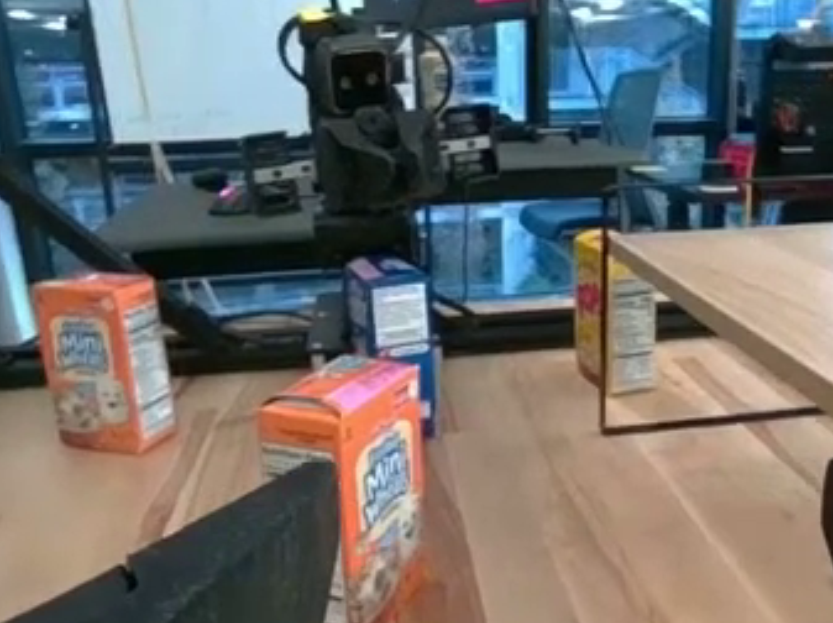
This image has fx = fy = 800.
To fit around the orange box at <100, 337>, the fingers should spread 8.2 centimetres.
